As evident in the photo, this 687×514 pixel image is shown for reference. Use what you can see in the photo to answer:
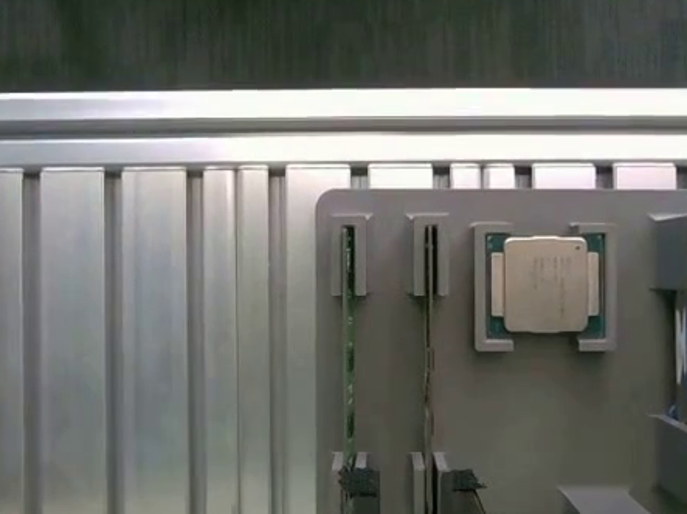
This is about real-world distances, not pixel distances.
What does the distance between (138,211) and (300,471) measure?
14.7cm

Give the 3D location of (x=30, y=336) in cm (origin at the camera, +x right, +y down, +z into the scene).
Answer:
(-15.1, 3.9, 30.2)

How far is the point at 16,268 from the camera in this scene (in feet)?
0.993

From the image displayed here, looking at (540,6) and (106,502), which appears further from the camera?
(540,6)

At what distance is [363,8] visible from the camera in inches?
45.33

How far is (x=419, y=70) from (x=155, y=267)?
946 millimetres

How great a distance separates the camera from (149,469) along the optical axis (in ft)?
0.974

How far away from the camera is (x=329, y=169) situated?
0.297 meters

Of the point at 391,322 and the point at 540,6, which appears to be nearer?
the point at 391,322

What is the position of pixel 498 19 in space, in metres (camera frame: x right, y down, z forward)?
(0.295, -0.453, 1.143)

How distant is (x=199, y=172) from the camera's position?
30.3 centimetres

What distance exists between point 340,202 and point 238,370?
95mm

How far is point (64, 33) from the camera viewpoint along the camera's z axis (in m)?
1.168

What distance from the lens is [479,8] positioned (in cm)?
114.5

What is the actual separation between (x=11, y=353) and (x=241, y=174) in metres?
0.141

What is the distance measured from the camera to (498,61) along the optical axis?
1.140 meters

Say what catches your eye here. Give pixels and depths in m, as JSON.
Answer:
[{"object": "ram", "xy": [427, 349], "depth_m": 0.281}]

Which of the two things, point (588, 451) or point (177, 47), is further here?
point (177, 47)
